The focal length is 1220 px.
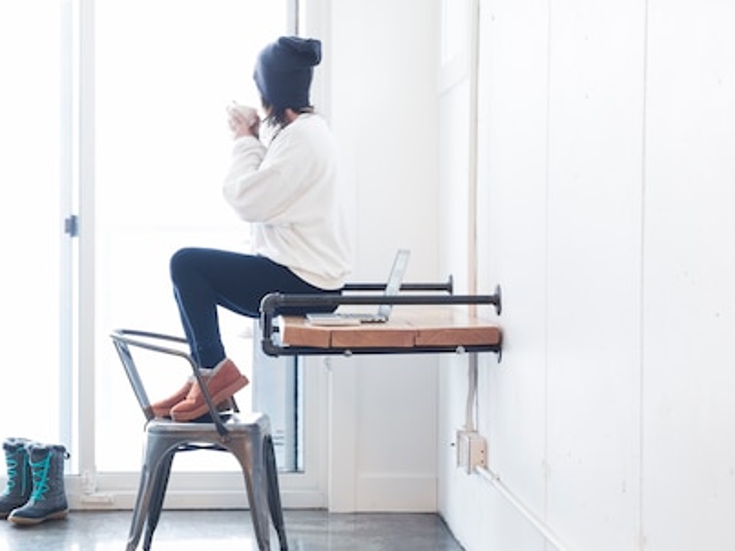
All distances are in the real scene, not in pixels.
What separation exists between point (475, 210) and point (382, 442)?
116 centimetres

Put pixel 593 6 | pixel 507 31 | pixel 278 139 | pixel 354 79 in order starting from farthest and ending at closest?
pixel 354 79
pixel 278 139
pixel 507 31
pixel 593 6

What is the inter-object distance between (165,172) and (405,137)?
0.89 m

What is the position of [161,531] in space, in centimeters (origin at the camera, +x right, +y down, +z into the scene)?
(-68, 84, 400)

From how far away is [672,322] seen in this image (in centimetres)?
184

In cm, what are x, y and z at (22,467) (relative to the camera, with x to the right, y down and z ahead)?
(-119, 66, 418)

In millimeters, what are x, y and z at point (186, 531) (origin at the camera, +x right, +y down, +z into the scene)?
(-592, 841, 4003)

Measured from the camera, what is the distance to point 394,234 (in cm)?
430

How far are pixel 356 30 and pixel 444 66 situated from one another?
14.8 inches

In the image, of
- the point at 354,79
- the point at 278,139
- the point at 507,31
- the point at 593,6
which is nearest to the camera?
the point at 593,6

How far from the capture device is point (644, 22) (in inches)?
77.6

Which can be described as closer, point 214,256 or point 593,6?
point 593,6

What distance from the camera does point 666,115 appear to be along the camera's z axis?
1.86 m

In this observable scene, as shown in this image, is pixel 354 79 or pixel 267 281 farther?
pixel 354 79

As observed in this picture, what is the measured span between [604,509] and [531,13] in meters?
1.16

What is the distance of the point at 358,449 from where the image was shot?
14.2 feet

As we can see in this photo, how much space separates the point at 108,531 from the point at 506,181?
1.82 metres

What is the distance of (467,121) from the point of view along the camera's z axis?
356 cm

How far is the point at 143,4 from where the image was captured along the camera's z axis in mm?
4431

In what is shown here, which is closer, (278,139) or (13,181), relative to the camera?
(278,139)

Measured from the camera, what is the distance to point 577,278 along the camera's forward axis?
2.39m

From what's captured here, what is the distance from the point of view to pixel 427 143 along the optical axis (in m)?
4.30

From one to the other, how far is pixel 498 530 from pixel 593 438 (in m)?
0.98
